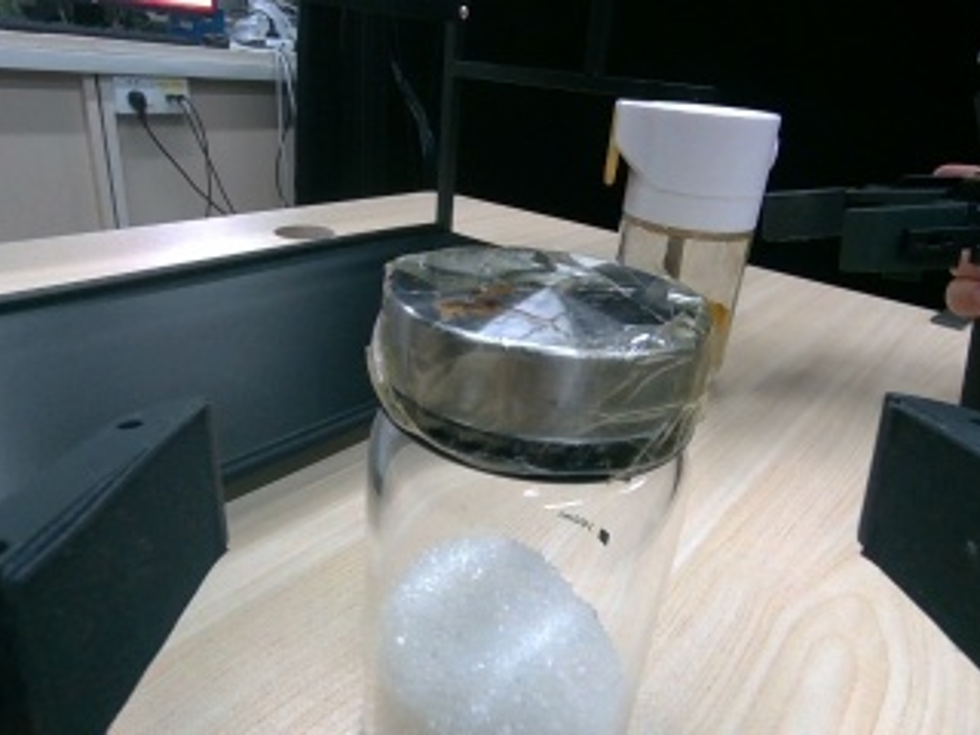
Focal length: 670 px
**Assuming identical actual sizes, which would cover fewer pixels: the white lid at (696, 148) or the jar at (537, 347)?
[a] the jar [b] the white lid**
b

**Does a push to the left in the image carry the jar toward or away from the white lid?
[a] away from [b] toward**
a

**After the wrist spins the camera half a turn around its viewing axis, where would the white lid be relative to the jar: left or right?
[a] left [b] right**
a

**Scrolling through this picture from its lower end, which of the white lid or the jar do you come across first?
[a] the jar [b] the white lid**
a

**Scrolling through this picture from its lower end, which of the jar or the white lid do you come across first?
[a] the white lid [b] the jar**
b

